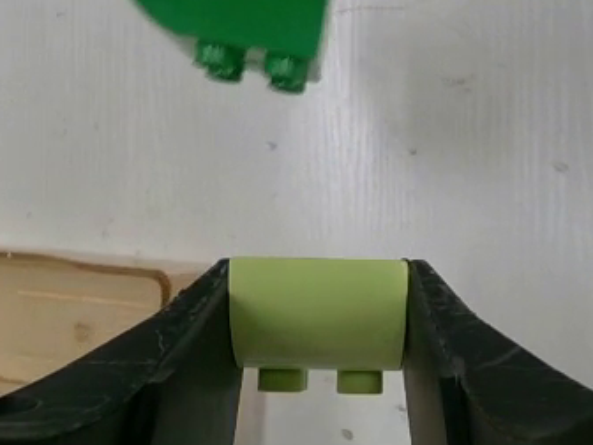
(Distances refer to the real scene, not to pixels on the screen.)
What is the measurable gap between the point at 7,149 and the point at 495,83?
238 millimetres

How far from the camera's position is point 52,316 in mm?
344

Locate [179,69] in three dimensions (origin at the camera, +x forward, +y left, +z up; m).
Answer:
(0.321, 0.054, 0.071)

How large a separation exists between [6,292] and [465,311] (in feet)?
0.977

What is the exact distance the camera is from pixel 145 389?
82 millimetres

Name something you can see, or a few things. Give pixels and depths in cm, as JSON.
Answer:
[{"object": "lime brick", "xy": [316, 316], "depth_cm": 12.3}]

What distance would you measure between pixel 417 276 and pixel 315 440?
19.4 cm

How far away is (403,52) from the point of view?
11.31 inches

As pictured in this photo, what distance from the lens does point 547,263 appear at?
0.884 feet

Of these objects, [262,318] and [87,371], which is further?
[262,318]

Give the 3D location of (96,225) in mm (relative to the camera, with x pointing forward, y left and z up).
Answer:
(336, 95, -1)

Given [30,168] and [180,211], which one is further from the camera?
[30,168]

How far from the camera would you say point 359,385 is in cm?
13.0

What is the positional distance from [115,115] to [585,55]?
212 millimetres

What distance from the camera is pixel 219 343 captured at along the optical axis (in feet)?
0.385

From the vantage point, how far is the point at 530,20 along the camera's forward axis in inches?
10.64

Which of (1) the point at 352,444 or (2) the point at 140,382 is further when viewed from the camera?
(1) the point at 352,444

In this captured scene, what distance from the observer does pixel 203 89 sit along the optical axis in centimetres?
31.7
